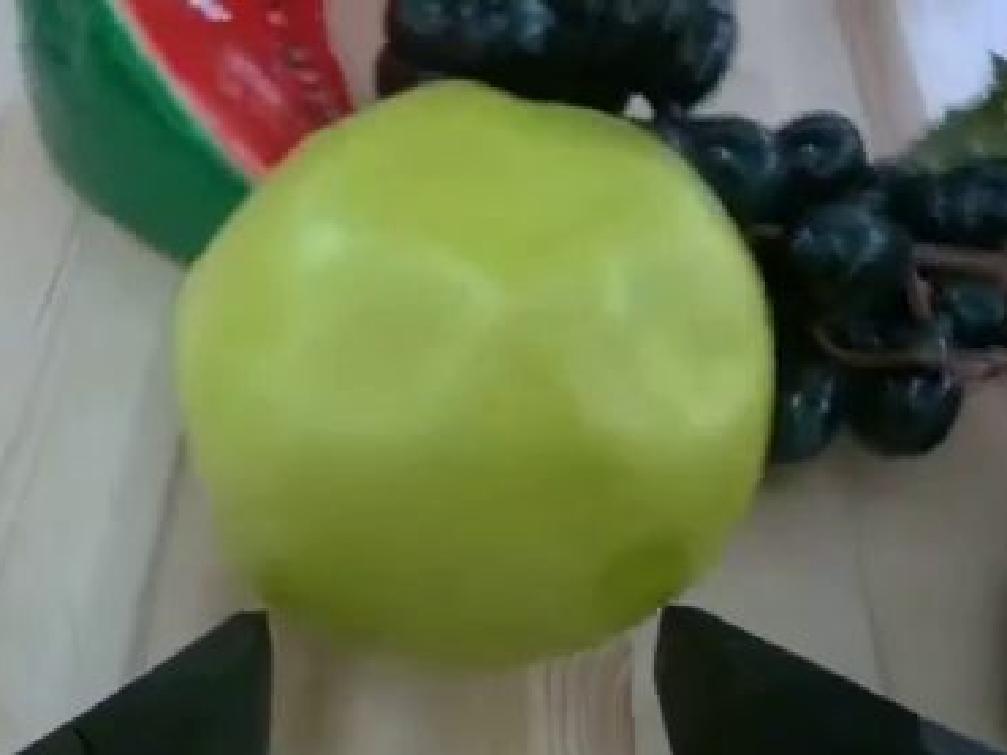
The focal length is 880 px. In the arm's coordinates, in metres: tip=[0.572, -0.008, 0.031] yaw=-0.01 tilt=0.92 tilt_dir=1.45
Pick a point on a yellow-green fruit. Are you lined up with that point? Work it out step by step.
Yellow-green fruit: at (476, 367)
Where the gripper would land, going straight down: (464, 650)
Gap right in the image ≈ -0.006 m
Gap up in the image ≈ 0.013 m
Image right, in the arm's axes = (cos(yaw), sin(yaw)) = (cos(-0.01), sin(-0.01)) = (1.000, -0.010)
Image up, in the arm's axes = (-sin(yaw), cos(yaw)) = (0.010, 1.000)
Move = gap right × image right + gap up × image up = -0.006 × (1.000, -0.010) + 0.013 × (0.010, 1.000) = (-0.006, 0.013) m
New position = tip + move = (0.572, -0.008) + (-0.006, 0.013) = (0.566, 0.005) m
Length of the move = √((-0.006)² + 0.013²) = 0.014 m
Lined up (within 0.02 m)? 0.014 < 0.02, so yes
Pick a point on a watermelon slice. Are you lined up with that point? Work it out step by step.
Watermelon slice: at (185, 99)
Where the gripper would land, going straight down: (464, 650)
Gap right in the image ≈ -0.045 m
Gap up in the image ≈ 0.091 m
Image right, in the arm's axes = (cos(yaw), sin(yaw)) = (cos(-0.01), sin(-0.01)) = (1.000, -0.010)
Image up, in the arm's axes = (-sin(yaw), cos(yaw)) = (0.010, 1.000)
Move = gap right × image right + gap up × image up = -0.045 × (1.000, -0.010) + 0.091 × (0.010, 1.000) = (-0.044, 0.091) m
New position = tip + move = (0.572, -0.008) + (-0.044, 0.091) = (0.528, 0.083) m
Length of the move = √((-0.044)² + 0.091²) = 0.101 m
Lined up (within 0.02 m)? 0.101 ≥ 0.02, so no
